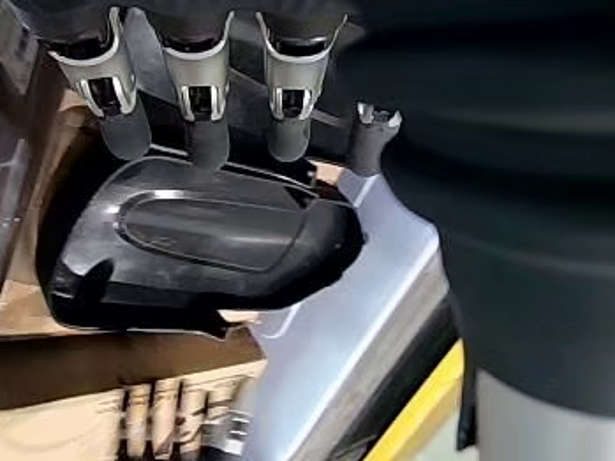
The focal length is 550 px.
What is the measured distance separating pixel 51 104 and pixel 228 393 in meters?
0.337

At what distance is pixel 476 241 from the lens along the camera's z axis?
0.065 metres

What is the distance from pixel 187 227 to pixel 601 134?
15.87 inches

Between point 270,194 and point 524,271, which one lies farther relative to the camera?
point 270,194

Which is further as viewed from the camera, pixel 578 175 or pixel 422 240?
pixel 422 240

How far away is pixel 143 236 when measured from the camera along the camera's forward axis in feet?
1.360

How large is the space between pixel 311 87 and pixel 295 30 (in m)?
0.025

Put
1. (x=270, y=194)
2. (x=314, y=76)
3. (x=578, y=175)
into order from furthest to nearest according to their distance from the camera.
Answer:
(x=270, y=194) > (x=314, y=76) > (x=578, y=175)

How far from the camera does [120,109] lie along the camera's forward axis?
148 millimetres

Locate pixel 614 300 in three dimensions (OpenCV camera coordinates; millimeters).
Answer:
(30, 7, 59)

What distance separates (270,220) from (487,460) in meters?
0.422

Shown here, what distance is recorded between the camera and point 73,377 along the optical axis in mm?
416

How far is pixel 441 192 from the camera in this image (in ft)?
0.217

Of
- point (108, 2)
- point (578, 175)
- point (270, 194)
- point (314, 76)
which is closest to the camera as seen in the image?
point (578, 175)

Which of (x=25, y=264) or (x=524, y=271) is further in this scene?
(x=25, y=264)

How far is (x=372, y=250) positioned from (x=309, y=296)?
9.0 centimetres

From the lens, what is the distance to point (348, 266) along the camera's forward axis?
0.597m

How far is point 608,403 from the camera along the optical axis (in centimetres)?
6.4

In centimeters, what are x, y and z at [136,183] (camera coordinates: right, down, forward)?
(-12.0, -3.3, 37.6)

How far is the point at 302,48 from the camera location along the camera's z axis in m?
0.140

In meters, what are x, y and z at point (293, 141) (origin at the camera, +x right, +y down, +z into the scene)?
(-0.005, -0.029, 0.181)

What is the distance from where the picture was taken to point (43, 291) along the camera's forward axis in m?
0.376

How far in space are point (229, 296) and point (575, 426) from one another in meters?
0.481
